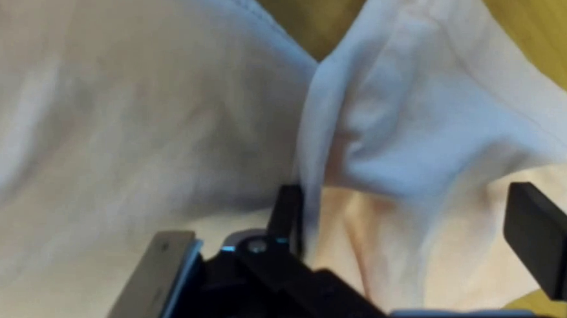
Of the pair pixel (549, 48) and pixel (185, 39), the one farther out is pixel (549, 48).
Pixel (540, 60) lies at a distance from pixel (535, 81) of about 1.0 cm.
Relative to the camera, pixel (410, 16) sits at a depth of 14.4 cm.
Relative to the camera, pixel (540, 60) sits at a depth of 17.1 cm.
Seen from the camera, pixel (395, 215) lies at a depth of 16.7 cm.
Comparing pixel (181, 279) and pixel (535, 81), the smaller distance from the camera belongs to pixel (181, 279).
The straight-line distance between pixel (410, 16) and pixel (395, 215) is 6.8 cm.
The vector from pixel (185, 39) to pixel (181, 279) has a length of 6.3 cm.
